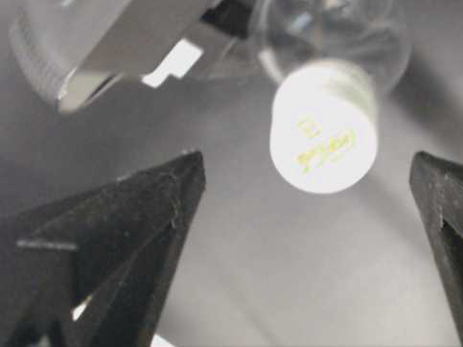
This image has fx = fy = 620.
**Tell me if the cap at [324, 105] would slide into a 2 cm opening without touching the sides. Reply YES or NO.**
NO

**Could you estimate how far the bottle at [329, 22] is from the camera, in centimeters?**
22.9 cm

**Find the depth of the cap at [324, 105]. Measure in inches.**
7.0 in

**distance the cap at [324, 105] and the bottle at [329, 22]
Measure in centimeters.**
6.2 cm

